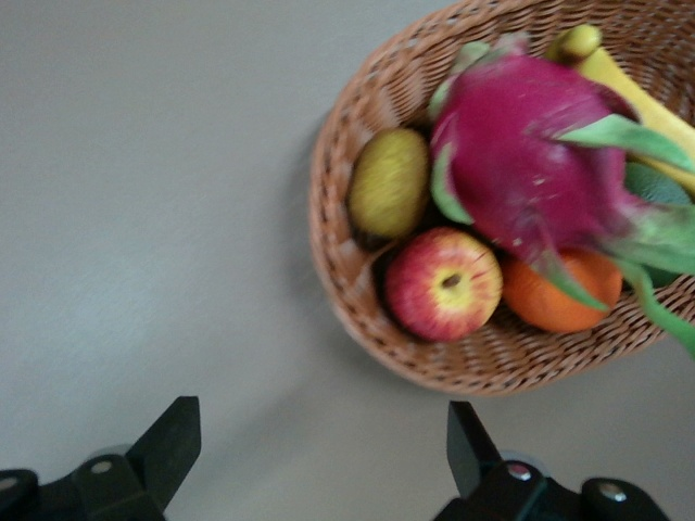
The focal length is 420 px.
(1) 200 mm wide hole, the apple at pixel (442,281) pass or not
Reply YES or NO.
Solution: YES
